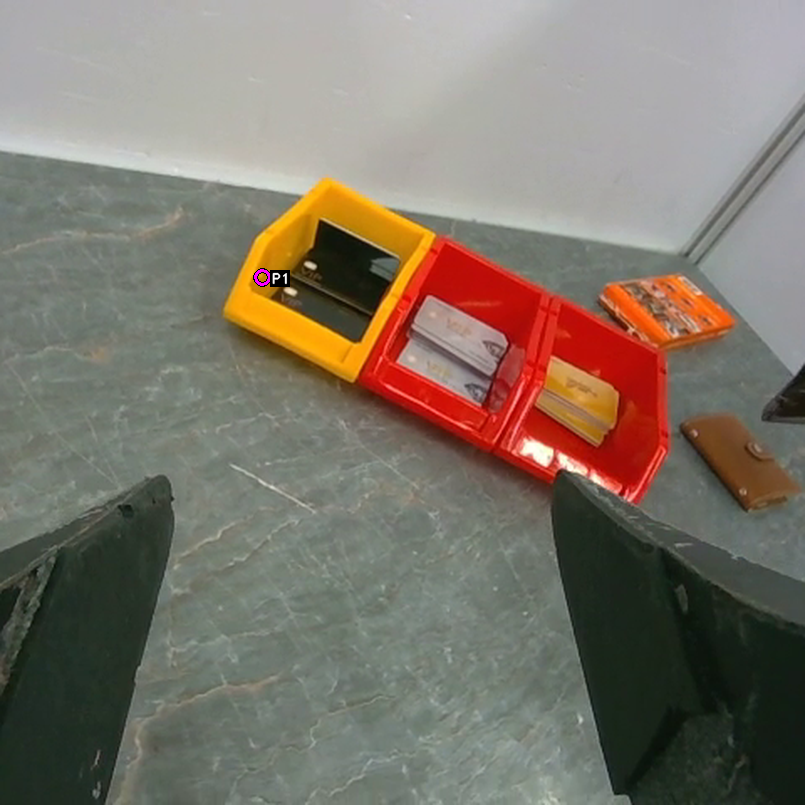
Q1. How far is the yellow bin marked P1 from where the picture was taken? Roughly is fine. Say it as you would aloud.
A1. Fifty-four centimetres

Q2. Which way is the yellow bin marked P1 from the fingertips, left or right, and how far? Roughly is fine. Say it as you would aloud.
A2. Left eight centimetres

